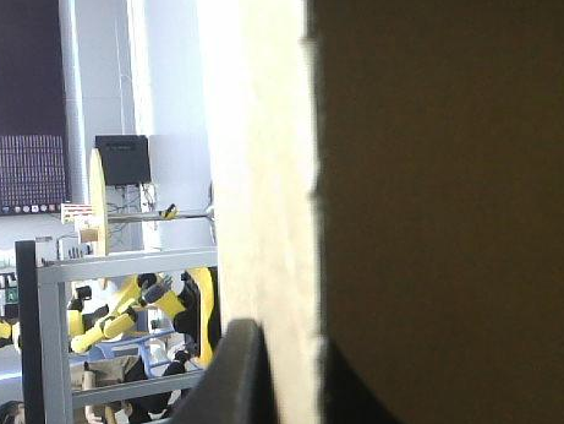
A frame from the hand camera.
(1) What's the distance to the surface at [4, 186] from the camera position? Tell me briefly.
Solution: The z-distance from the camera to the surface at [4, 186] is 440.6 centimetres.
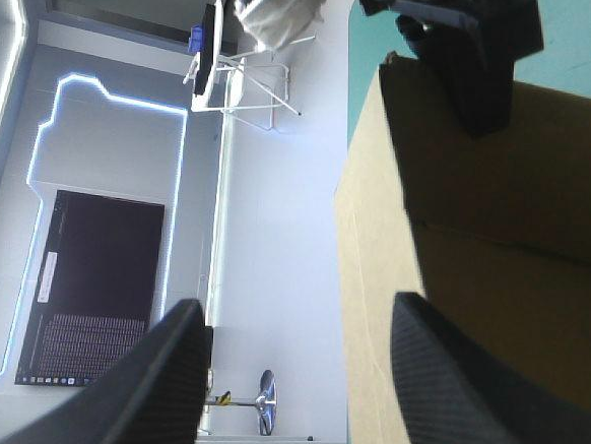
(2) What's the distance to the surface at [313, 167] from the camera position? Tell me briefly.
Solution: The z-distance from the camera to the surface at [313, 167] is 314.0 centimetres.
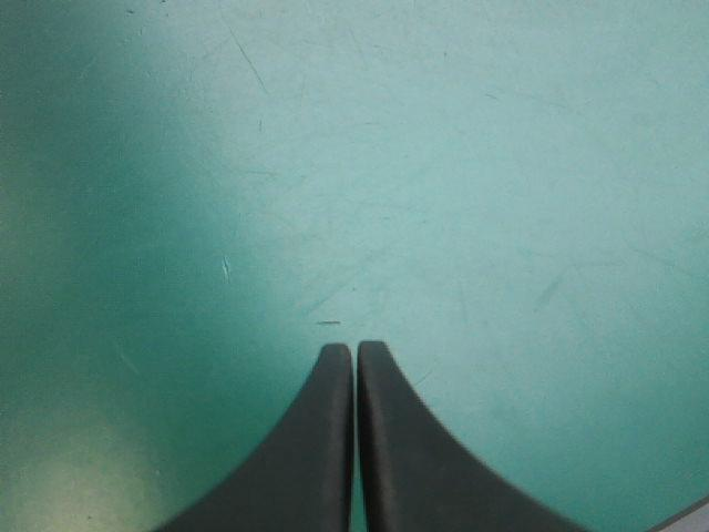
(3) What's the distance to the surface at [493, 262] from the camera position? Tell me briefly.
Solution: The z-distance from the camera to the surface at [493, 262] is 24.9 centimetres.
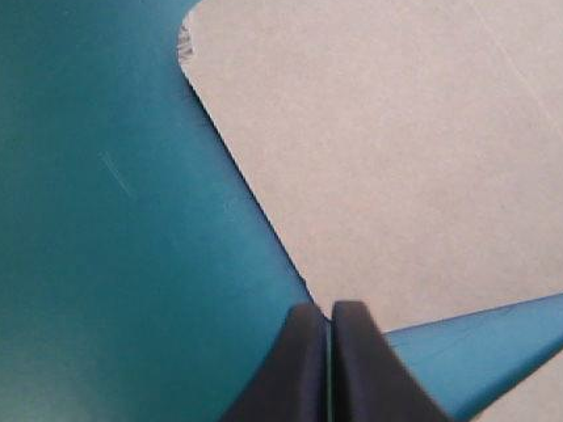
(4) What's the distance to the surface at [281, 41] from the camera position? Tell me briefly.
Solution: The z-distance from the camera to the surface at [281, 41] is 22.9 centimetres.
